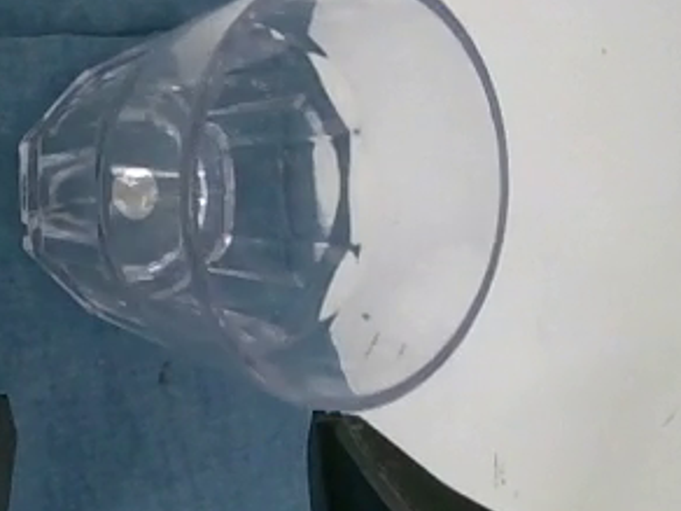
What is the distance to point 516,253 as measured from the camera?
0.358 meters

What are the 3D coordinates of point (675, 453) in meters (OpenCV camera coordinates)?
(0.155, 0.094, 0.452)

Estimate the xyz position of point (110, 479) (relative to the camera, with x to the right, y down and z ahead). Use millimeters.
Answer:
(-61, 60, 237)

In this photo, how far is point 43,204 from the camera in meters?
0.213

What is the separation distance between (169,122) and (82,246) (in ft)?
0.180

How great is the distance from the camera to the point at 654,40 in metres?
0.409

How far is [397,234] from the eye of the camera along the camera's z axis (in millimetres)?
214

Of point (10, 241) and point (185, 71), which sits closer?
point (185, 71)

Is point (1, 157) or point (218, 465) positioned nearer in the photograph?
point (1, 157)

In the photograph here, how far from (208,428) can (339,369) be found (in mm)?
72

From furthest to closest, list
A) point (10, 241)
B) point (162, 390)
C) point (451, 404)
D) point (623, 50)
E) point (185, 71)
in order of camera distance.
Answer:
point (623, 50)
point (451, 404)
point (162, 390)
point (10, 241)
point (185, 71)

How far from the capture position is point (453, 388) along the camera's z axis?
13.37 inches

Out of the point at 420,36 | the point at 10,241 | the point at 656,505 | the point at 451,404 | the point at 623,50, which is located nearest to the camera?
the point at 420,36

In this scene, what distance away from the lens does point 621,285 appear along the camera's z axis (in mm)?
409

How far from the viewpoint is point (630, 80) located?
39.9 centimetres

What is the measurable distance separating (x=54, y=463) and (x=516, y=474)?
0.206 meters

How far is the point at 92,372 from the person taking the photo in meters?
0.232

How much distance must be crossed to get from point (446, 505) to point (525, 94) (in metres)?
0.270

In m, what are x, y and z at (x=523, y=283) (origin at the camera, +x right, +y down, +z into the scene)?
(0.068, 0.011, 0.362)

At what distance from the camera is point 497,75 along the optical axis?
34.2 centimetres

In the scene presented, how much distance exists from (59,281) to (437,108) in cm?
9.9

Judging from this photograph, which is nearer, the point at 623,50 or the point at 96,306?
the point at 96,306

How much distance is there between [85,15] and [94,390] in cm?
9.5
